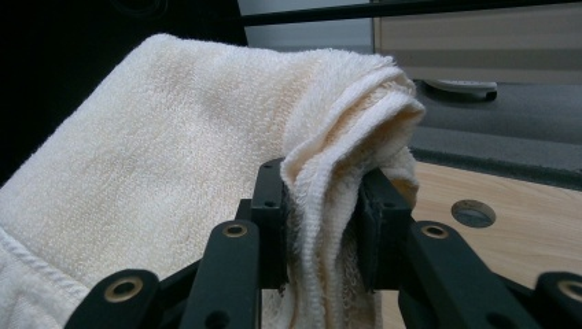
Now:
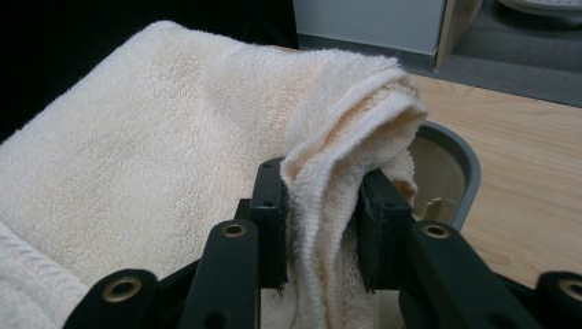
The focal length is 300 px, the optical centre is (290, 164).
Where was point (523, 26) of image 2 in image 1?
[444, 100]
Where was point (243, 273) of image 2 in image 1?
on the gripper
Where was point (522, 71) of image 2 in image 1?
[444, 134]
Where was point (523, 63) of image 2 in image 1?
[445, 128]
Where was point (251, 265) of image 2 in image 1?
on the gripper
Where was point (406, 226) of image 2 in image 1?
on the gripper
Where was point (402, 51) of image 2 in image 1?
hidden
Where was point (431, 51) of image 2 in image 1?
hidden
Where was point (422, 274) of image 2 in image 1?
on the gripper
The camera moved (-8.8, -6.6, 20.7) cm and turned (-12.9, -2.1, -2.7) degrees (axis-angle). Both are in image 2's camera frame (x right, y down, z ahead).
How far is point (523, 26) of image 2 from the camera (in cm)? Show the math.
Same point in image 1: (444, 100)
Lens distortion: small
Corrected for the turn = (444, 100) rotated by (12.9, 2.1, 2.7) degrees = (476, 31)
Shift in x = 476 - 523 = -47 px
Pixels from centre = 476 - 290 = 186 px
Depth = (focal length × move right - pixels from centre × move ahead) / shift = (300 × (-8.8) - 186 × 20.7) / (-47) = (-2640 - 3850.2) / (-47) = -6490.2 / (-47) = 138.1 cm
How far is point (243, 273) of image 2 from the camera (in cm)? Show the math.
Same point in image 1: it moves with the camera, so can't triangulate
Estimated depth ≈ 5.5 cm
